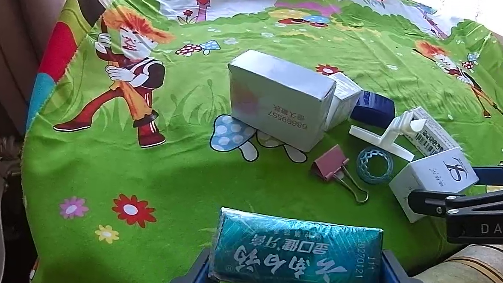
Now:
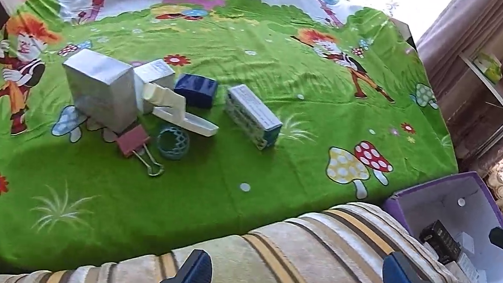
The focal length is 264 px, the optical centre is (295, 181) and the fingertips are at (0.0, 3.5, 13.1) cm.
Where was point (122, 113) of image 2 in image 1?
[317, 131]
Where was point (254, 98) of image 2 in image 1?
[435, 122]
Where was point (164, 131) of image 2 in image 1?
[373, 155]
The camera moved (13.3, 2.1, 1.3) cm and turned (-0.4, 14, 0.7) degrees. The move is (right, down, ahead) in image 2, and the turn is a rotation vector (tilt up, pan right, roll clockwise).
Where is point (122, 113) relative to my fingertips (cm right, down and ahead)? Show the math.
Same point in image 1: (317, 131)
Lens distortion: too large to triangulate
Depth ≈ 21.2 cm
Right of the camera ≈ -17.0 cm
Down from the camera ≈ -6.7 cm
Offset = (right, down, depth) - fingertips = (-17.0, -6.7, 21.2) - (0.0, 3.5, 13.1) = (-17.0, -10.2, 8.1) cm
Between the fingers? no
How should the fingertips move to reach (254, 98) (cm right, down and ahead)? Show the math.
Same point in image 1: (435, 122)
Lens distortion: too large to triangulate
Depth ≈ 27.8 cm
Right of the camera ≈ -4.5 cm
Down from the camera ≈ -9.2 cm
Offset = (right, down, depth) - fingertips = (-4.5, -9.2, 27.8) - (0.0, 3.5, 13.1) = (-4.5, -12.7, 14.7) cm
Between the fingers? no
